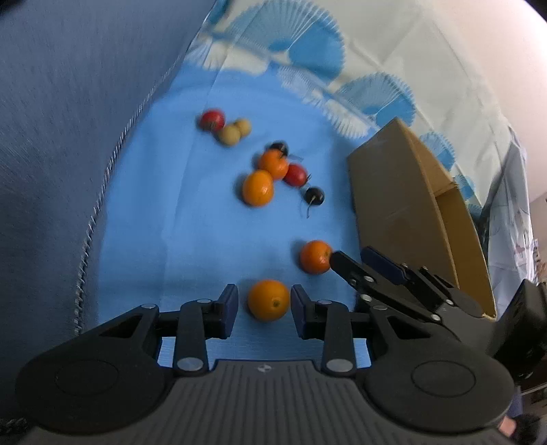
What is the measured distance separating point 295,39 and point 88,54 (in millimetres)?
506

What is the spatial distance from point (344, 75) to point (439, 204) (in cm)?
39.5

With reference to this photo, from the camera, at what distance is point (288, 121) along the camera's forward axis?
16.18 inches

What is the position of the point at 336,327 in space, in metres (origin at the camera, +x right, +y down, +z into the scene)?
(0.025, 0.034, 0.082)

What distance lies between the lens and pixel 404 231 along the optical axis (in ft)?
1.019

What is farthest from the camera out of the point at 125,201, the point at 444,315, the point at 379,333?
the point at 125,201

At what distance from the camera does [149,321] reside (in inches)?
3.12

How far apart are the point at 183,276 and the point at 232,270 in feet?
0.162

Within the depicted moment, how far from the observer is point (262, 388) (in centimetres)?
5.2

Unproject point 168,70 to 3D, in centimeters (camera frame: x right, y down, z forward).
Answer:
(-12.3, -19.9, 25.7)

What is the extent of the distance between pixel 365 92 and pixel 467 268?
48.7 cm

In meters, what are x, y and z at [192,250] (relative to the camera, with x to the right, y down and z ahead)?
(-0.068, 0.019, 0.226)

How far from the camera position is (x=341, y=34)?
0.428m

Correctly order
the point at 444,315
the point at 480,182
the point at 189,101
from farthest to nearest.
the point at 480,182, the point at 189,101, the point at 444,315

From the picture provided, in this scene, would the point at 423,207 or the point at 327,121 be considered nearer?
the point at 423,207

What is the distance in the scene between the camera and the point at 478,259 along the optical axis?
1.320ft

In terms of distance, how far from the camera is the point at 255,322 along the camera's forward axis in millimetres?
228

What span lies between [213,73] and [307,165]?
0.224 metres

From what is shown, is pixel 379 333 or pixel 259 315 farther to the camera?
pixel 259 315

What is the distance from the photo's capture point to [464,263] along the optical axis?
0.434 m

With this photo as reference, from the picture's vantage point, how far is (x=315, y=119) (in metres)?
0.464

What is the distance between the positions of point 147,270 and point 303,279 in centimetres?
16.9
